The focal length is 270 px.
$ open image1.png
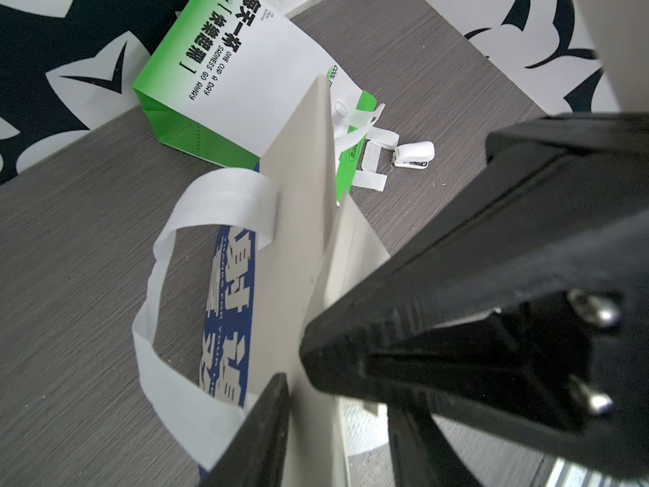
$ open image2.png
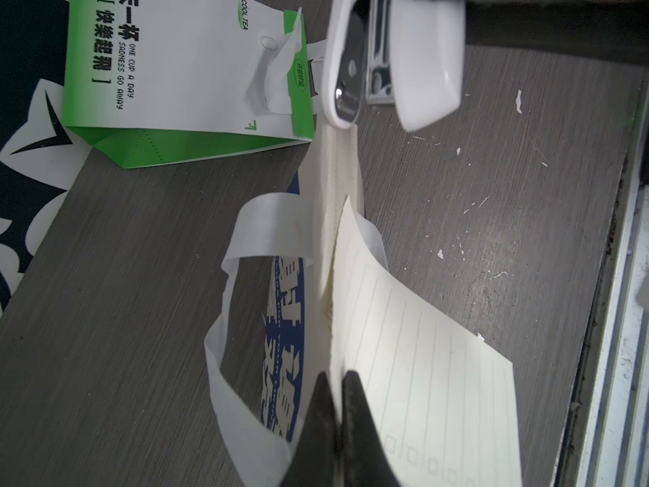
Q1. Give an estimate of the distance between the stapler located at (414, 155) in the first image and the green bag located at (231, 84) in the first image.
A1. 264 millimetres

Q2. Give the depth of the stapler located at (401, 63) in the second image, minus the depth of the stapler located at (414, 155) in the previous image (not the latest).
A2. -332 millimetres

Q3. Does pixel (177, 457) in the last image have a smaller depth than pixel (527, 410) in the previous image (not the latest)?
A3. no

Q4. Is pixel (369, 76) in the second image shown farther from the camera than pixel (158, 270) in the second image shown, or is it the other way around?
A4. pixel (158, 270) in the second image shown

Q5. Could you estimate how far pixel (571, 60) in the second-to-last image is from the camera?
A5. 472 millimetres

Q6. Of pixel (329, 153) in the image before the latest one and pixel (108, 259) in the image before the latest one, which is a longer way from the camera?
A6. pixel (108, 259) in the image before the latest one

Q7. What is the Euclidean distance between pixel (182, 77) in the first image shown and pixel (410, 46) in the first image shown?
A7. 421 millimetres

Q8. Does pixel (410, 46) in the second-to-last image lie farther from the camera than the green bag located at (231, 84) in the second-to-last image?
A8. yes

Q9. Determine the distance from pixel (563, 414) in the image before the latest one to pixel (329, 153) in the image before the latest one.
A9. 108 millimetres

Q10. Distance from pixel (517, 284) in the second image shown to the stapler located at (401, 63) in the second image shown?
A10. 360 millimetres

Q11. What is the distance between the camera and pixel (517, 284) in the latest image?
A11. 337 millimetres

